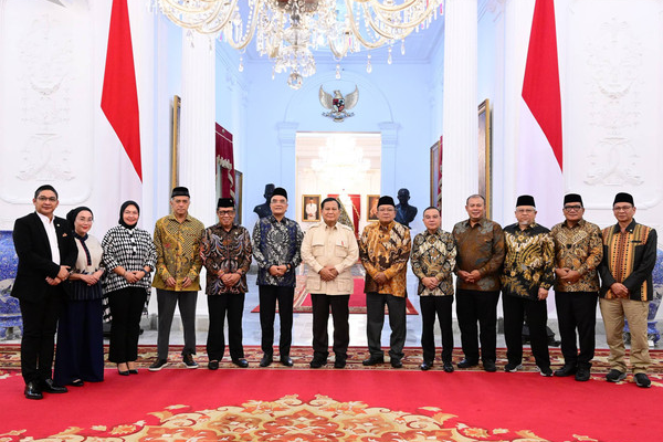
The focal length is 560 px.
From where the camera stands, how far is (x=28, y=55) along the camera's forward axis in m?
5.98

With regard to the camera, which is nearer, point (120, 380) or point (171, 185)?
point (120, 380)

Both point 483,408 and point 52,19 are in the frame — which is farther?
point 52,19

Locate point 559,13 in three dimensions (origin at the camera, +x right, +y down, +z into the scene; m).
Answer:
(2.44, -2.22, 5.98)

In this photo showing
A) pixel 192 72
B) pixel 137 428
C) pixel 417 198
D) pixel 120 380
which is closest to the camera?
pixel 137 428

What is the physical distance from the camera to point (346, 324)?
4547mm

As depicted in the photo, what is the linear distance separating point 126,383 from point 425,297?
2.37 metres

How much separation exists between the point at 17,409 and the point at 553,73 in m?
5.06

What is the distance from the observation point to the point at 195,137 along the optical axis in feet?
19.1

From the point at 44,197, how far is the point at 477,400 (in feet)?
10.3

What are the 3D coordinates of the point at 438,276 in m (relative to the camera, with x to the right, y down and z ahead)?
(0.85, 0.45, 4.44)

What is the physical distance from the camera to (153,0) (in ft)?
20.1

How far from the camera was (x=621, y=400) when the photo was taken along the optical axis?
367cm

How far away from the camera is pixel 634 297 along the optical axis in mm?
4103

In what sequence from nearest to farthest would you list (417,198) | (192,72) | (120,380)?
(120,380)
(192,72)
(417,198)

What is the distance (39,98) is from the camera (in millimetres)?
5980

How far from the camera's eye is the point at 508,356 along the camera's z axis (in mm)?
4464

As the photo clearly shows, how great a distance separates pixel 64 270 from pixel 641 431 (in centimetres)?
360

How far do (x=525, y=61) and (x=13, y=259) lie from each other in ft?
18.3

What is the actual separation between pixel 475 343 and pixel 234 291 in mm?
1998

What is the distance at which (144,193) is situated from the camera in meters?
5.95

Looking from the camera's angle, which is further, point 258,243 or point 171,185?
point 171,185

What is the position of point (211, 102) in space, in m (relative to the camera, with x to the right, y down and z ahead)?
(-1.28, -1.27, 5.93)
